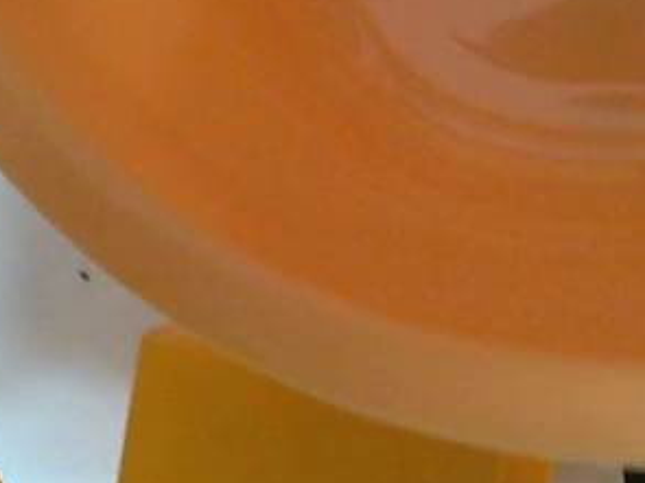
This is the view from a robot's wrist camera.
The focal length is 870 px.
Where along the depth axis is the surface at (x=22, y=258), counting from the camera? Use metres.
About 0.128 metres from the camera.
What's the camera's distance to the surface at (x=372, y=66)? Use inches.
4.1 inches, roughly.
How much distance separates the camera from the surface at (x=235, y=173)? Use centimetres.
I'd say 6.1 centimetres.
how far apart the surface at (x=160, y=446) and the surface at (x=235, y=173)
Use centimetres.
Around 4.0 centimetres, point to point.
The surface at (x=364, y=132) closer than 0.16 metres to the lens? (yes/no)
Yes
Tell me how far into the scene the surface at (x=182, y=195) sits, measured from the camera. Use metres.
Looks like 0.053 metres.
